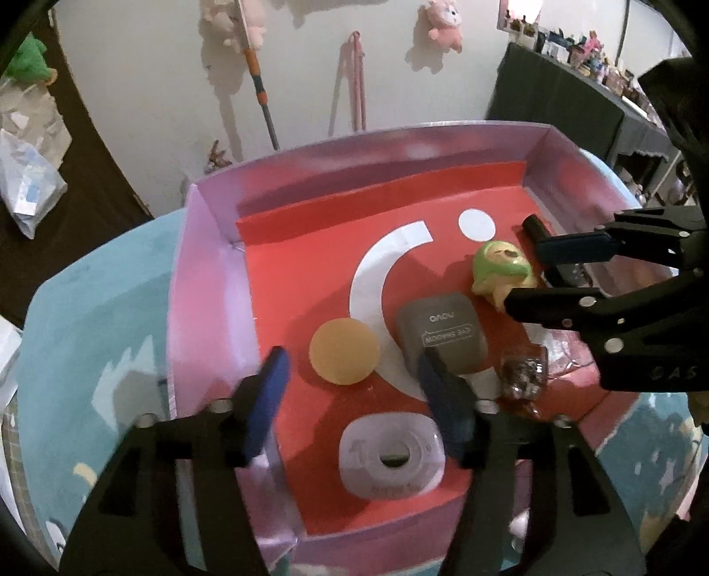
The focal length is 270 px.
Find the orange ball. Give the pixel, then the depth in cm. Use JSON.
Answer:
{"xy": [344, 351], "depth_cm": 14.4}

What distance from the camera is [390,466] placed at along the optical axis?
0.334 ft

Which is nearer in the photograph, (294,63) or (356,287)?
(356,287)

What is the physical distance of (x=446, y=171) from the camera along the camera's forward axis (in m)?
0.19

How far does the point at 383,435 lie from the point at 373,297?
0.09 meters

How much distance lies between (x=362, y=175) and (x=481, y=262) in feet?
0.33

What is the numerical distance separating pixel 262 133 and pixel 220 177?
101.8 cm

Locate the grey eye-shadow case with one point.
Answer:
(440, 341)

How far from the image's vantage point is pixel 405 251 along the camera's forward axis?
0.19 metres

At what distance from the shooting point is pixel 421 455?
104mm

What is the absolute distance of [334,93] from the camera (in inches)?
35.65

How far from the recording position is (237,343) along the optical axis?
15.7 centimetres

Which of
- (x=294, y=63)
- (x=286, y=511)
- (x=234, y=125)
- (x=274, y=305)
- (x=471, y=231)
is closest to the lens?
(x=286, y=511)

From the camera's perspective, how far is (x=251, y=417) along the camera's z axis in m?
0.07

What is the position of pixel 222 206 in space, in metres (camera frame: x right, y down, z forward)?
(-0.090, -0.053, 0.169)

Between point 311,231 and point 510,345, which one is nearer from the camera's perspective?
point 510,345

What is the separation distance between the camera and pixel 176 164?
0.92 m

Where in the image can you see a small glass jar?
(523, 377)

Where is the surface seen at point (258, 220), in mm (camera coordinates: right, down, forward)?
(-65, -44, 180)

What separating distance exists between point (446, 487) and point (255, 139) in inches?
47.53

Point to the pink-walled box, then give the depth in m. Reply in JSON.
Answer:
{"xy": [208, 283], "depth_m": 0.143}
